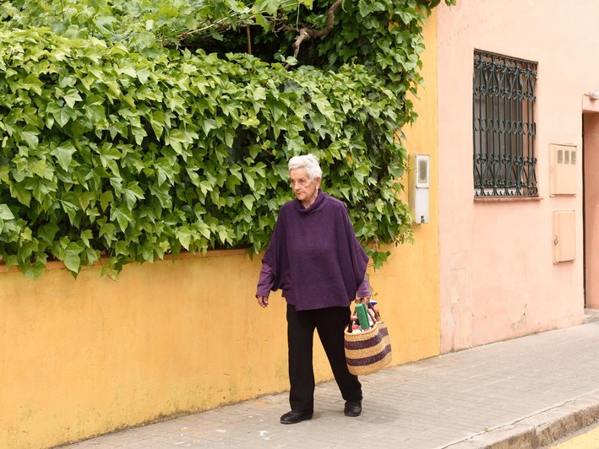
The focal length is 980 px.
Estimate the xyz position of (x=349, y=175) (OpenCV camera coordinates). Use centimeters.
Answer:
(41, -40, 808)

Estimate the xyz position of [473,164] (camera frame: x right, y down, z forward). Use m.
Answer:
(1.84, -0.63, 10.35)

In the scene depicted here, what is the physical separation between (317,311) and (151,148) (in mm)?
1548

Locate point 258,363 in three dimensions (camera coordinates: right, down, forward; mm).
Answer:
(-313, 1073, 7538)

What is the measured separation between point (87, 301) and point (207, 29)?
2.79m

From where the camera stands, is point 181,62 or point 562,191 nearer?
point 181,62

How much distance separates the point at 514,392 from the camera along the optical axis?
7.68 meters

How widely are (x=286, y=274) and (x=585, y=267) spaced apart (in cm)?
752

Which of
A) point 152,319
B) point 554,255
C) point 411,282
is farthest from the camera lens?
point 554,255

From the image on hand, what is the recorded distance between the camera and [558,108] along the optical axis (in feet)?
38.7

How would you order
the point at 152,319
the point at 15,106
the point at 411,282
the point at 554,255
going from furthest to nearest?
the point at 554,255, the point at 411,282, the point at 152,319, the point at 15,106

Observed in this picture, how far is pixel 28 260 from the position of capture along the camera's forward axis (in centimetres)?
574

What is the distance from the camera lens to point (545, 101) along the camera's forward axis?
11.5 metres

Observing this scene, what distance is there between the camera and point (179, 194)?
6637mm

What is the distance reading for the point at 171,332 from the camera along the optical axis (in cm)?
679

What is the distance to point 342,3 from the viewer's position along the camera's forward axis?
28.1 feet

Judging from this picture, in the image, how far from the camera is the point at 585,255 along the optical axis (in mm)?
13031

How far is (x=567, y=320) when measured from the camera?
39.0 ft

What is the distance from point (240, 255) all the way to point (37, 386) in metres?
2.02

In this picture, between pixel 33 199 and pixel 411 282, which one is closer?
pixel 33 199

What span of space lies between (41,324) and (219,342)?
63.2 inches

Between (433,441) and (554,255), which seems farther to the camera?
(554,255)

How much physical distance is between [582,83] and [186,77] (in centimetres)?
729
